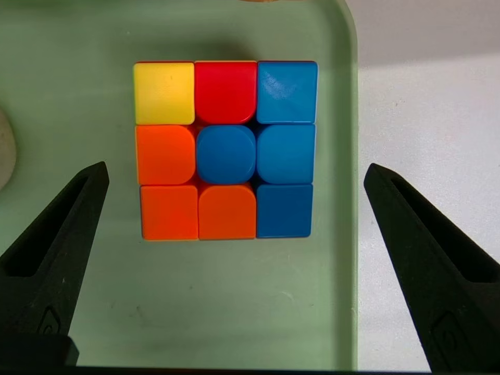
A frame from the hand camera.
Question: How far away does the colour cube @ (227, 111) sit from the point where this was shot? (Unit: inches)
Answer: 4.0 in.

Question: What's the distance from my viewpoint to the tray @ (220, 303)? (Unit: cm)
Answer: Depth: 17.5 cm.

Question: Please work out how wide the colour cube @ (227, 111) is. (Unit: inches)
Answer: About 2.2 in across.

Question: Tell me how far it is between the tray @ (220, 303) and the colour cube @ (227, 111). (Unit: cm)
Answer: It comes to 11.1 cm.

